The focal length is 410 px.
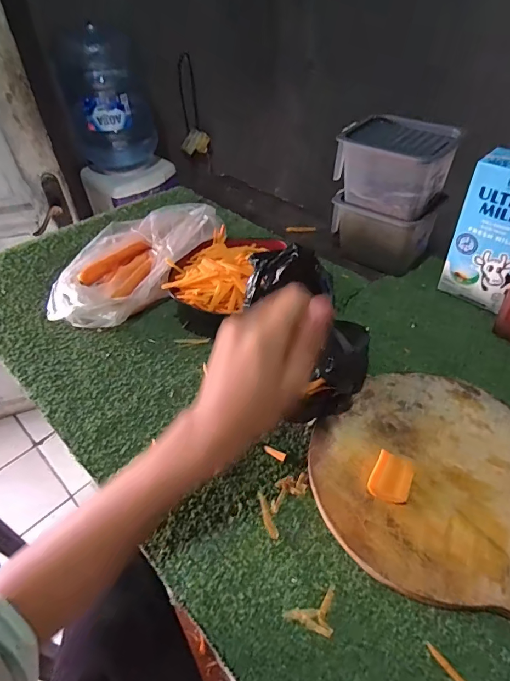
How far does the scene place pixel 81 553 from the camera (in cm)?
29.9

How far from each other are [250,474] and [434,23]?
4.440 feet

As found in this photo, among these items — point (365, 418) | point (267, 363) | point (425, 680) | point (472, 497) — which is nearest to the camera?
point (267, 363)

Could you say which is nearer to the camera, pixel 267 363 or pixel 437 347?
pixel 267 363

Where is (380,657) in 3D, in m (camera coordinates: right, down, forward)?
(0.097, 0.244, 0.316)

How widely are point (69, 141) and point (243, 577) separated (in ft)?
5.14

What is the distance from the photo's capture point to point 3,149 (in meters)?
1.12

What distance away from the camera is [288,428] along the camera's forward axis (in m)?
0.47

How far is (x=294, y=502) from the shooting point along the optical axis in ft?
1.32

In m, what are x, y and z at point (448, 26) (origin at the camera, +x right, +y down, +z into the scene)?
(0.545, -0.882, 1.152)

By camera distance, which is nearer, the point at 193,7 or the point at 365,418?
the point at 365,418

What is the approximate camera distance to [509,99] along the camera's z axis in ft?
4.14

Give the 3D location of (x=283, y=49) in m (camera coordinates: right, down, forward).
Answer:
(0.138, -1.419, 2.000)

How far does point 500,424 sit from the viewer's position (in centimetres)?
43.6

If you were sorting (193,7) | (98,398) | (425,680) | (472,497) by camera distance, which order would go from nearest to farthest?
(425,680) → (472,497) → (98,398) → (193,7)

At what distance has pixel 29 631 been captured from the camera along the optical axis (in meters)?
0.28

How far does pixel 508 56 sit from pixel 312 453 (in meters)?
1.39

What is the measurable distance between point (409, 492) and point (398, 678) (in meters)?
0.14

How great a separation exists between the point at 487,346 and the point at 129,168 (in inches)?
53.12

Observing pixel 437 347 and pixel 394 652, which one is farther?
pixel 437 347

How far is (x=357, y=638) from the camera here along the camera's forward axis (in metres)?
0.32

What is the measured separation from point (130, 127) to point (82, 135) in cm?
22.5

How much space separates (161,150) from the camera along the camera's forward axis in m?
1.89
